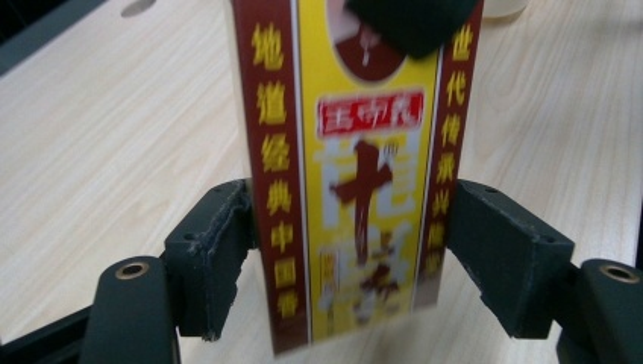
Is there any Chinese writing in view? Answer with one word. Yes
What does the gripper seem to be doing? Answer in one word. Grasping
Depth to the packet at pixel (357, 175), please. 8 centimetres
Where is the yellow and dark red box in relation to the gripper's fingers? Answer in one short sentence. The box is between the gripper's two black fingers.
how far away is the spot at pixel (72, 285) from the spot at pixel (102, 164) 10 centimetres
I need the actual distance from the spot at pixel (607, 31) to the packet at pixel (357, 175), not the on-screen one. 24 centimetres
